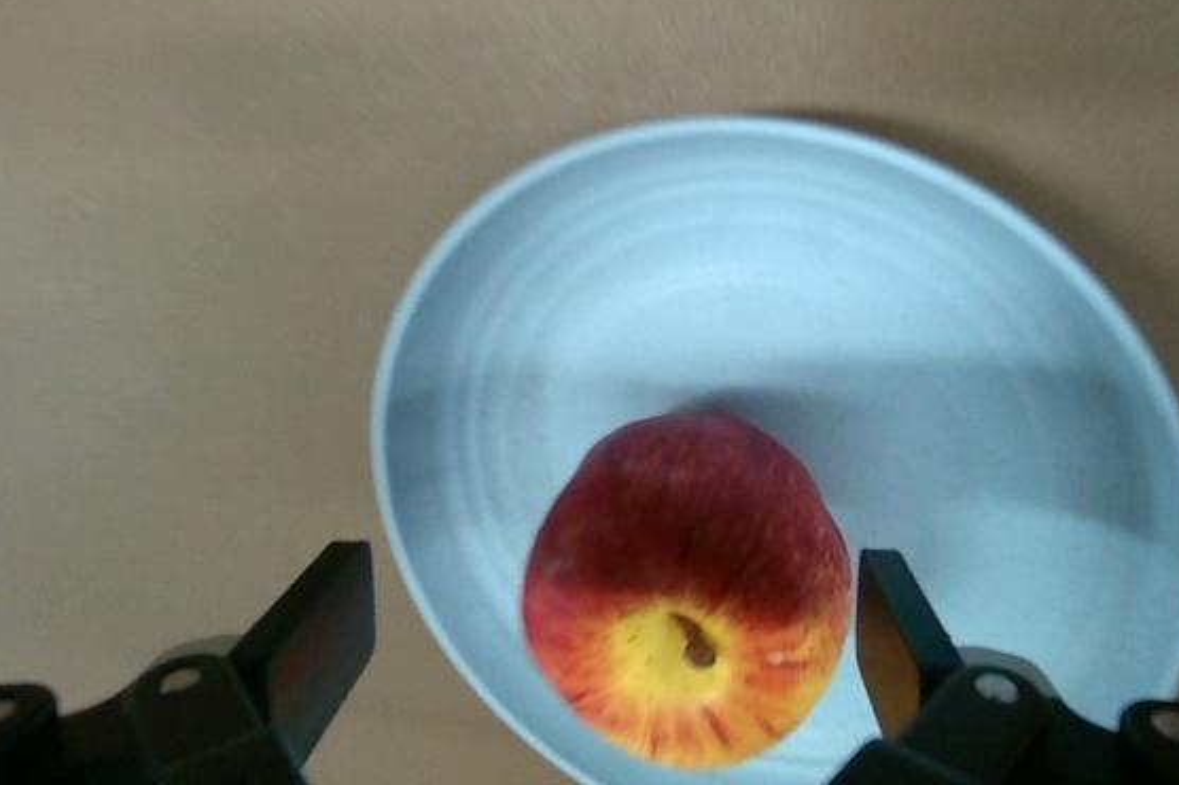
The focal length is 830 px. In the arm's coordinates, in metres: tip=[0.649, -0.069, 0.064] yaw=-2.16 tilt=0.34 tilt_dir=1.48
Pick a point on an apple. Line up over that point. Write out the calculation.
Apple: pixel (688, 599)
Spot straight below the gripper: (616, 595)
Offset right in the image ≈ 0.015 m
Offset up in the image ≈ 0.001 m
Image right, in the arm's axes = (cos(yaw), sin(yaw)) = (cos(-2.16), sin(-2.16)) = (-0.556, -0.831)
Image up, in the arm's axes = (-sin(yaw), cos(yaw)) = (0.831, -0.556)
Move = offset right × image right + offset up × image up = 0.015 × (-0.556, -0.831) + 0.001 × (0.831, -0.556) = (-0.008, -0.013) m
New position = tip + move = (0.649, -0.069) + (-0.008, -0.013) = (0.641, -0.082) m
Distance to move = √((-0.008)² + (-0.013)²) = 0.015 m
Lined up already (within 0.02 m)? 0.015 < 0.02, so yes
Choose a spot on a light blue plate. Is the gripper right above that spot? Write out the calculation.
Light blue plate: pixel (792, 274)
Spot straight below the gripper: (616, 595)
Offset right in the image ≈ 0.025 m
Offset up in the image ≈ 0.054 m
Image right, in the arm's axes = (cos(yaw), sin(yaw)) = (cos(-2.16), sin(-2.16)) = (-0.556, -0.831)
Image up, in the arm's axes = (-sin(yaw), cos(yaw)) = (0.831, -0.556)
Move = offset right × image right + offset up × image up = 0.025 × (-0.556, -0.831) + 0.054 × (0.831, -0.556) = (0.031, -0.051) m
New position = tip + move = (0.649, -0.069) + (0.031, -0.051) = (0.680, -0.120) m
Distance to move = √(0.031² + (-0.051)²) = 0.060 m
Lined up (within 0.02 m)? 0.060 ≥ 0.02, so no
